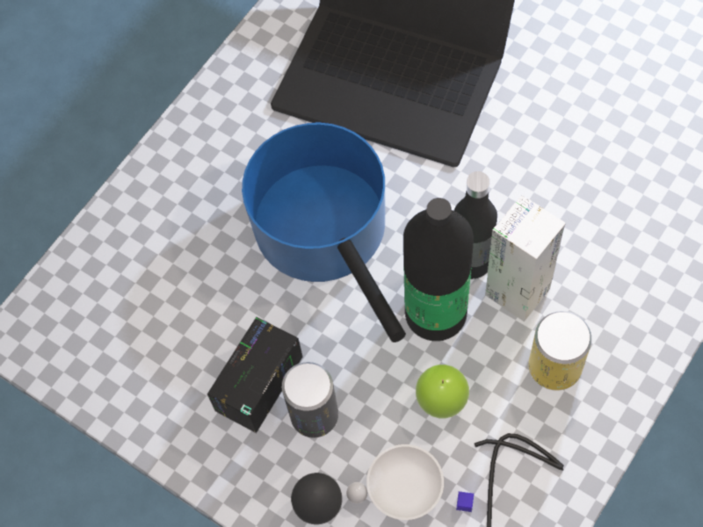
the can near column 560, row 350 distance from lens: 1.59m
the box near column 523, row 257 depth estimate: 1.57m
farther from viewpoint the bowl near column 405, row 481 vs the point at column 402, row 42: The point at column 402, row 42
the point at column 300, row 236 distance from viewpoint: 1.80m
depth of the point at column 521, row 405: 1.68m
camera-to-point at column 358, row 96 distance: 1.89m
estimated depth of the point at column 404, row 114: 1.87m
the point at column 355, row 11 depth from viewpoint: 1.95m
